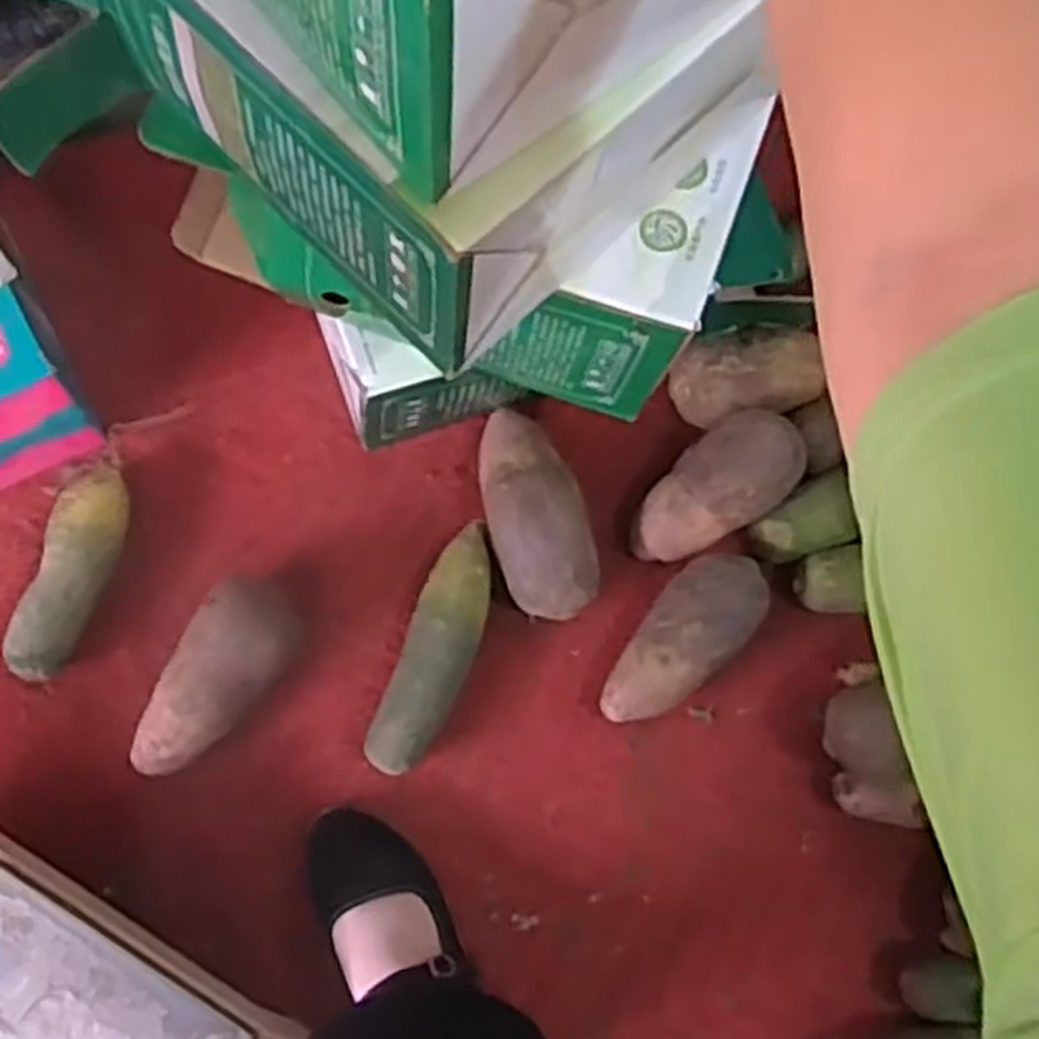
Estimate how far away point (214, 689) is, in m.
0.739
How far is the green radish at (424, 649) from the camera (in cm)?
80.4
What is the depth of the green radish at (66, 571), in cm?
79.9
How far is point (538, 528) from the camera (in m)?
0.775
